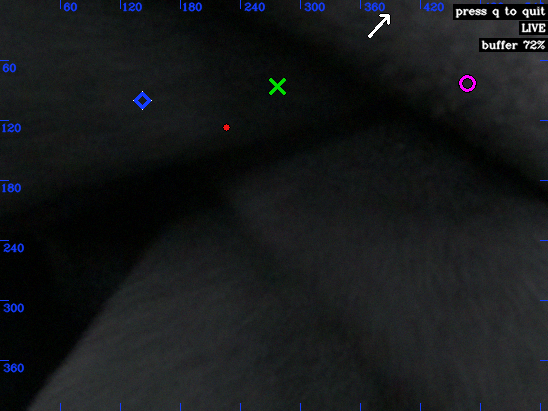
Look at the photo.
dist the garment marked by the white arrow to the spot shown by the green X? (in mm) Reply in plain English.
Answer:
Between the garment marked by the white arrow and the spot shown by the green X, the distance is 16 mm.
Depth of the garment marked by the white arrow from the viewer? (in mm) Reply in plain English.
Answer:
The depth of the garment marked by the white arrow is 67 mm.
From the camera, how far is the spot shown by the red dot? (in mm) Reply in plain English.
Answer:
The camera sees the spot shown by the red dot at a depth of 78 mm.
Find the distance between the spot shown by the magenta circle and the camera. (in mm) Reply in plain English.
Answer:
Looking through the camera, the spot shown by the magenta circle is about 70 mm away.
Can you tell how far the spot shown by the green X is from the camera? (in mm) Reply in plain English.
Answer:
The camera sees the spot shown by the green X at a depth of 77 mm.
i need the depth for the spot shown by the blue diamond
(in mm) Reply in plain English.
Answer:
From the lens, the spot shown by the blue diamond is about 76 mm away.
